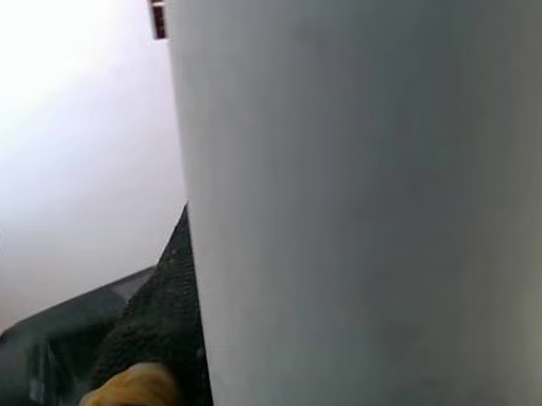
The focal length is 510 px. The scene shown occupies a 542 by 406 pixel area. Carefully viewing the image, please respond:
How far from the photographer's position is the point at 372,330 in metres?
0.05

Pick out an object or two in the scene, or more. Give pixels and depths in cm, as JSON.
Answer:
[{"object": "leg", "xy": [393, 199], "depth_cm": 4.5}]

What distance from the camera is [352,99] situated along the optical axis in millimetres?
42

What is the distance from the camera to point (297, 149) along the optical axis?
0.149 ft

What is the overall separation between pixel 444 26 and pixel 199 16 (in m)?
0.02

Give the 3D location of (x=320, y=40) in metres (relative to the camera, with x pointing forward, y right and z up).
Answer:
(0.041, 0.004, 0.013)

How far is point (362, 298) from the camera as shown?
49mm

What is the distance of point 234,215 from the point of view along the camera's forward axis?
5.2cm

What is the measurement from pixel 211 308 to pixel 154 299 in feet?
0.04

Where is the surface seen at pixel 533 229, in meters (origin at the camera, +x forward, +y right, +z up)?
(0.048, 0.026, -0.003)

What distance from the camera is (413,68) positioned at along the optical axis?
40 mm

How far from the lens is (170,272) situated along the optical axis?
0.07 meters

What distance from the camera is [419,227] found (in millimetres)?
46

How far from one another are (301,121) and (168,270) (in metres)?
0.04

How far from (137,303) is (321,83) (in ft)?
0.13

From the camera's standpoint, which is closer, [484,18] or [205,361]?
[484,18]
